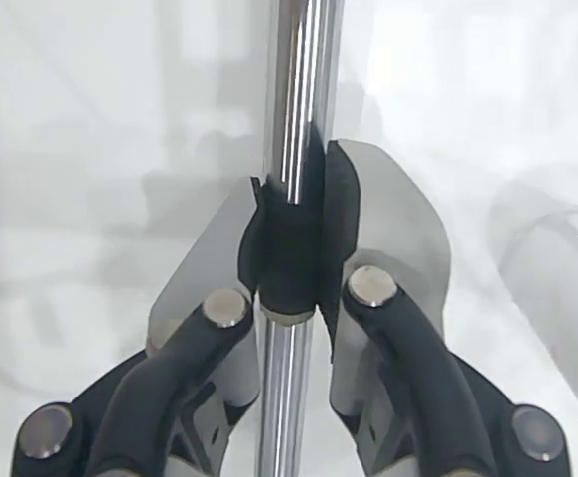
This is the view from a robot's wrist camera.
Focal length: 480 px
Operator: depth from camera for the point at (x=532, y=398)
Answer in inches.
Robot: 7.3 in
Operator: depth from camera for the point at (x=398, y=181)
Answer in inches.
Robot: 4.2 in
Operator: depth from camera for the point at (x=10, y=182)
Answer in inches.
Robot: 6.4 in
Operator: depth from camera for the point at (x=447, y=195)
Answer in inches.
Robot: 5.9 in
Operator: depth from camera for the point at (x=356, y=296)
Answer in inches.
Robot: 3.3 in
